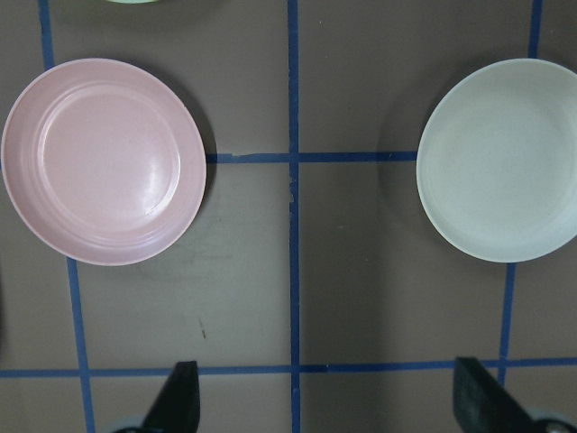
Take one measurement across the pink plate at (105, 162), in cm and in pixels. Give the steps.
True span ≈ 20.5 cm
Edge pixels: (55, 66), (150, 256)
Apparent span = √((150 - 55)² + (256 - 66)²) = 212 px
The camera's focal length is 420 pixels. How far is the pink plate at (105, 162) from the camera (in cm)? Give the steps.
Depth = focal length · true span / apparent span = 420 · 20.5 / 212 = 40.6 cm
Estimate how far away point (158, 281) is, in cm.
46.4
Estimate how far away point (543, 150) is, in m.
0.436
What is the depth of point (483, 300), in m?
0.475
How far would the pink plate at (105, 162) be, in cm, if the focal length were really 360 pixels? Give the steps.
Depth = focal length · true span / apparent span = 360 · 20.5 / 212 = 34.8 cm
